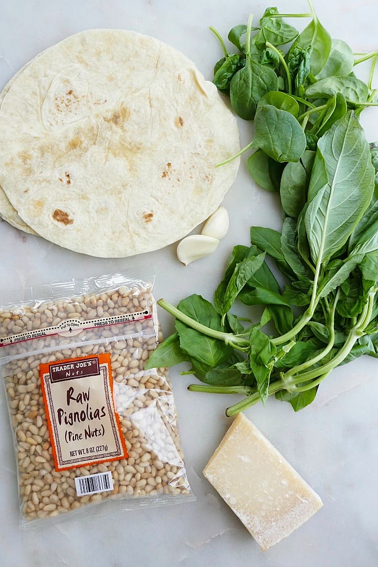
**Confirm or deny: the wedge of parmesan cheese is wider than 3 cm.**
yes

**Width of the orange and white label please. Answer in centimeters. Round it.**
6 cm

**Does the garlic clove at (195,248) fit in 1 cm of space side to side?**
no

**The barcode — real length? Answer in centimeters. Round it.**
3 cm

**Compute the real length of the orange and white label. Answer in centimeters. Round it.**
9 cm

